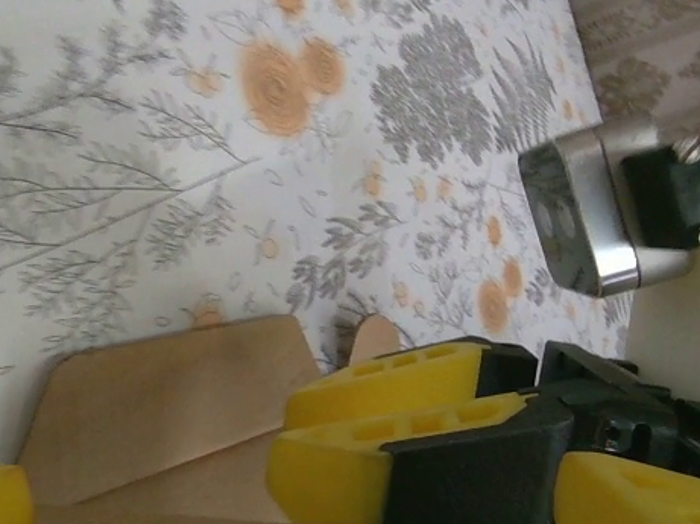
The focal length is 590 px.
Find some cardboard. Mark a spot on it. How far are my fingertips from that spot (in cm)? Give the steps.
Where the fingertips would meet: at (288, 487), depth ≈ 9.4 cm
Cardboard: at (131, 410), depth ≈ 20.8 cm
Ahead = object depth − fingertip depth = 20.8 − 9.4 = 11.4 cm
Right of the fingertips ≈ -5.3 cm
Down from the fingertips ≈ 1.5 cm
Straight-line distance = √(ahead² + right² + down²) = √(11.4² + (-5.3)² + 1.5²) = 12.7 cm
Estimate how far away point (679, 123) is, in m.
0.632
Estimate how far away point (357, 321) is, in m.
0.302
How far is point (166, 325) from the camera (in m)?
0.224
